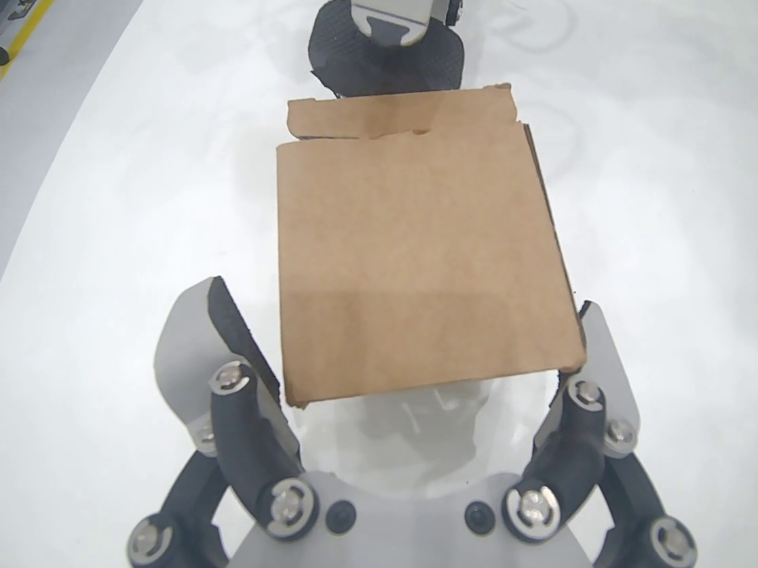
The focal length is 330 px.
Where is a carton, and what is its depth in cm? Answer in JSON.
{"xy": [421, 252], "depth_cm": 9.5}
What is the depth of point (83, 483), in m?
0.142
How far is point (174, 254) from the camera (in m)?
0.176
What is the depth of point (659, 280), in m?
0.176
